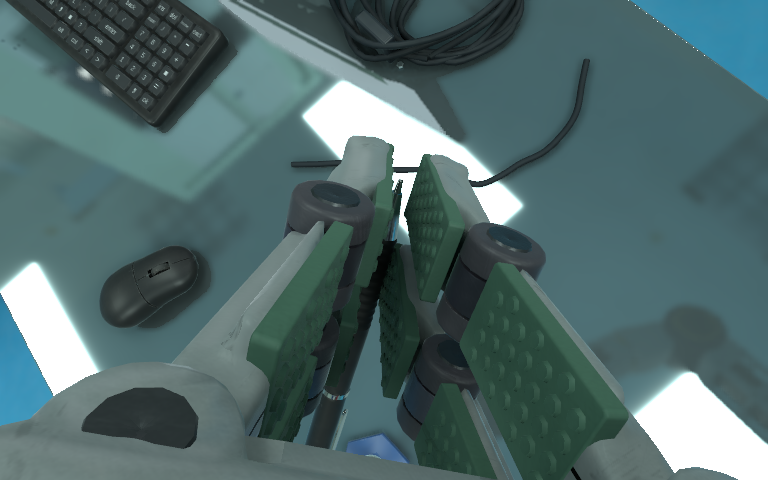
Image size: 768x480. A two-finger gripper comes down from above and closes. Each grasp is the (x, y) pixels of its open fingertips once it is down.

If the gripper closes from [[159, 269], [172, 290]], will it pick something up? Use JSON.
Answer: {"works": false, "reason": "too_narrow"}

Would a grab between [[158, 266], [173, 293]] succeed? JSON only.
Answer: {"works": false, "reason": "too_narrow"}

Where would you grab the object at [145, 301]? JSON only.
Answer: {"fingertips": [[149, 248], [161, 330]]}

